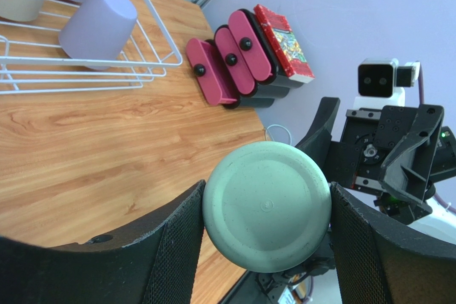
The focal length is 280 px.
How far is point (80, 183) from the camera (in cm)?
37.3
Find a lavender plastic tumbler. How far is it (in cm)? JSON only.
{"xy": [98, 29], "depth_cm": 38.6}
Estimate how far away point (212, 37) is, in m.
0.846
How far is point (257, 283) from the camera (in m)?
0.545
